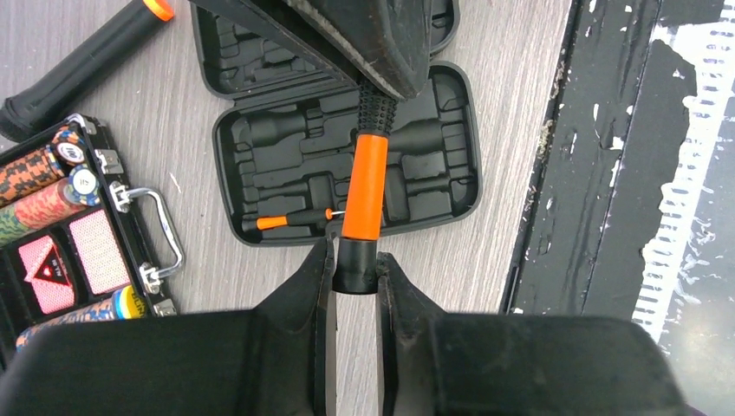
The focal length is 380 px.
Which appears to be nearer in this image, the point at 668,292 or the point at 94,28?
the point at 668,292

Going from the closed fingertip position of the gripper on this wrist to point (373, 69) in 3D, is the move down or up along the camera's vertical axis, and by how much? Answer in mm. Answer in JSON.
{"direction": "up", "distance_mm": 54}

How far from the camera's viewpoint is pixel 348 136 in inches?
14.06

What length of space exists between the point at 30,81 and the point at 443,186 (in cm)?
51.4

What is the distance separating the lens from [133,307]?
0.39 meters

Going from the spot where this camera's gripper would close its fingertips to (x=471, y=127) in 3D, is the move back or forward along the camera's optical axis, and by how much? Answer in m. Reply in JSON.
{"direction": "forward", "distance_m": 0.182}

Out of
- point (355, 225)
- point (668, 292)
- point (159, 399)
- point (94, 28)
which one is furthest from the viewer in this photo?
point (94, 28)

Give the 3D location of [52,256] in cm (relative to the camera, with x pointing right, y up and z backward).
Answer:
(-38.3, -5.8, -45.0)

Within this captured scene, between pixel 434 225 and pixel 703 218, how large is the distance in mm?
231

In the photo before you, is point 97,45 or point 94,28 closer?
point 97,45

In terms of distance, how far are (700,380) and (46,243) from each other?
709 mm

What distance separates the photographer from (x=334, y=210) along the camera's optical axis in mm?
371

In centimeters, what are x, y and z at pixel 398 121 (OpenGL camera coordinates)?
(2.9, 8.3, -35.6)

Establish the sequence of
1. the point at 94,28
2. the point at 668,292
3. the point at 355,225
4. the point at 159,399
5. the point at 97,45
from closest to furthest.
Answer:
the point at 159,399, the point at 355,225, the point at 668,292, the point at 97,45, the point at 94,28

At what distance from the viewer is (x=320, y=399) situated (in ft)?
0.22

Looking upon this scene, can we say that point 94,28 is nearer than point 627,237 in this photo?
No

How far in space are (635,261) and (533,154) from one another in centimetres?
13.1

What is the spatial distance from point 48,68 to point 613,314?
2.217ft

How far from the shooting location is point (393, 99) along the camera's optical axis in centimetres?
11.5

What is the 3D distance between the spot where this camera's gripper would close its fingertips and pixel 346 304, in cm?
26.3

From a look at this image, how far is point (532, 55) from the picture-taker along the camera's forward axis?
34.1cm

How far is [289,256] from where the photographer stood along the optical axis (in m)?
0.41

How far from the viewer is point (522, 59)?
343 millimetres

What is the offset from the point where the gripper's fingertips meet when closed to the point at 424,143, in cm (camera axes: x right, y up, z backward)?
(5.6, 8.0, -20.2)

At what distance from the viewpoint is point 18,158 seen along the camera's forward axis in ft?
1.42

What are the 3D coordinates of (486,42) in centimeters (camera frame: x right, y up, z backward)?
(11.1, 15.6, -34.8)

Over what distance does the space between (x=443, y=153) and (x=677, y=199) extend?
0.677 ft
